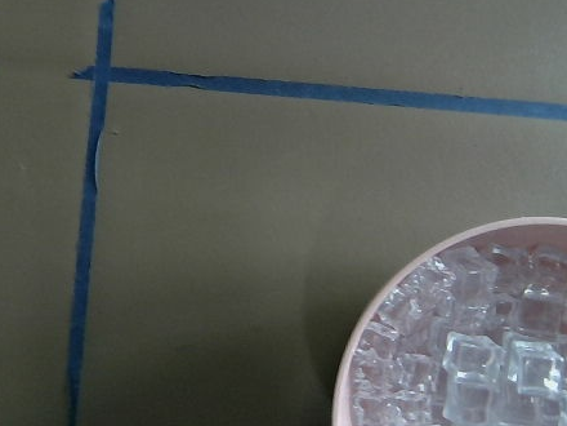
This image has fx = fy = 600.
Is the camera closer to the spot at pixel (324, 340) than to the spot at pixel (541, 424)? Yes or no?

no

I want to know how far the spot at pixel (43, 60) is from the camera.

Along the camera's viewing axis, the spot at pixel (43, 60) is 38.3 cm out.

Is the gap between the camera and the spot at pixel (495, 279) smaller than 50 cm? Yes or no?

yes

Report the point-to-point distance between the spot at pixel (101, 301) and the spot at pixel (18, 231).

The spot at pixel (101, 301) and the spot at pixel (18, 231) sit about 7.1 cm from each other.

